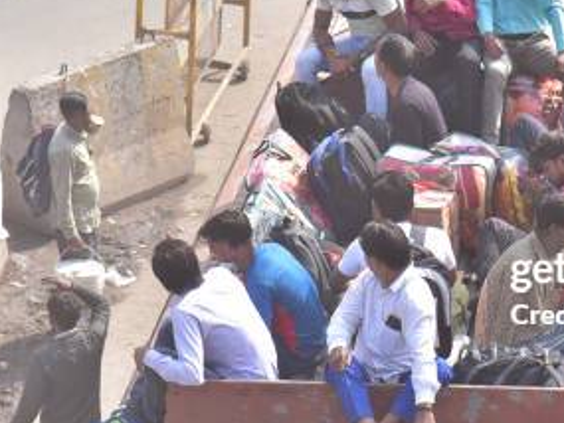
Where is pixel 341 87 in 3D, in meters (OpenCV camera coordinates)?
(0.27, -0.57, 9.88)

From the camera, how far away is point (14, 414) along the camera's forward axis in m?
10.3

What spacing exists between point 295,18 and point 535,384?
10077 millimetres

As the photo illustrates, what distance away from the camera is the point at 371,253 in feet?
23.4

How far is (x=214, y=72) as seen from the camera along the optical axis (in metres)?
15.4

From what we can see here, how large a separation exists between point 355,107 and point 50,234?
12.9 ft

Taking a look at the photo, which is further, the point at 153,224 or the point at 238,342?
the point at 153,224

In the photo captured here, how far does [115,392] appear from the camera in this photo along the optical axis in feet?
37.7

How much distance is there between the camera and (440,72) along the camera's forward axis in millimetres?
9738

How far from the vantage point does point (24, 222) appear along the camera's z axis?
43.7ft

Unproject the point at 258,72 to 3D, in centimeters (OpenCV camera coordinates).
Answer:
(-18, -103, 1578)

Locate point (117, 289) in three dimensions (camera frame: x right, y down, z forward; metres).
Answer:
(-0.97, 0.46, 12.70)

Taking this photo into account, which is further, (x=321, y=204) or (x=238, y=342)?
(x=321, y=204)

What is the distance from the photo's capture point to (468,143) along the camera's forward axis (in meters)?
8.87

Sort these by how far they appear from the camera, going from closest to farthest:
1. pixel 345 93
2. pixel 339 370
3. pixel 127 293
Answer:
pixel 339 370 < pixel 345 93 < pixel 127 293

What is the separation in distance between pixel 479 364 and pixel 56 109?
6.29 meters

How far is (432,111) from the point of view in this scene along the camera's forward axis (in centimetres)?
918

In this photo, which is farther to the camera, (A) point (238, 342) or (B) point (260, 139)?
(B) point (260, 139)

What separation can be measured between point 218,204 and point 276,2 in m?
8.41

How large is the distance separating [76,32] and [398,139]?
25.9ft

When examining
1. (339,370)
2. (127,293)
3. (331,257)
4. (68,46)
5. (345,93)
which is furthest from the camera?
(68,46)

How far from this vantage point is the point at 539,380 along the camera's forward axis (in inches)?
274

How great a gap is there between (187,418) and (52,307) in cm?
257
